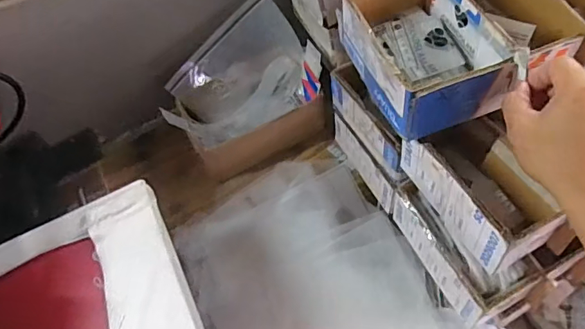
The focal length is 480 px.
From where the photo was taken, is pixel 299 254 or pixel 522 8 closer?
pixel 522 8

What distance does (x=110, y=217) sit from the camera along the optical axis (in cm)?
56.5

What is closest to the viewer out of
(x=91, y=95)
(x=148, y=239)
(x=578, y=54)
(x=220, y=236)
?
(x=578, y=54)

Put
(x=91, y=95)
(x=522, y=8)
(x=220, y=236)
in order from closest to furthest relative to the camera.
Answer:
(x=522, y=8) < (x=220, y=236) < (x=91, y=95)

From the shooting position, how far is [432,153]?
451mm

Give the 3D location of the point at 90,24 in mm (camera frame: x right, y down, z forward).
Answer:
(-302, -211, 741)

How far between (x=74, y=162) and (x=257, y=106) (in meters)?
0.323

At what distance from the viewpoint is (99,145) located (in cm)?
85.5

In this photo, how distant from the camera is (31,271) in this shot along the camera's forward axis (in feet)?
1.773

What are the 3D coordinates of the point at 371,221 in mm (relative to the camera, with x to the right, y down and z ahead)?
(114, 81, 692)

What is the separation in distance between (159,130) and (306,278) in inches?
14.75

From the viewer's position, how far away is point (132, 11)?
29.76 inches

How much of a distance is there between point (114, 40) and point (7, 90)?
175 millimetres

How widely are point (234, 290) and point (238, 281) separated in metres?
0.013

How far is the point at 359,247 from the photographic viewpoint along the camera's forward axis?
2.246 feet

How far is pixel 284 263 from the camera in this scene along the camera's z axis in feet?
2.253

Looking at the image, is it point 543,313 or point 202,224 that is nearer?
point 543,313

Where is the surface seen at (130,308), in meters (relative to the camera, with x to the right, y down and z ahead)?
(-0.162, 0.144, 0.512)

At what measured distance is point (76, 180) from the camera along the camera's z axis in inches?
31.25

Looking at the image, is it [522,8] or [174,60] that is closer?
[522,8]

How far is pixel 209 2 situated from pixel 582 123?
0.606 m

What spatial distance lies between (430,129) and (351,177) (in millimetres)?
267

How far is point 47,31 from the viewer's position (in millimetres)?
708
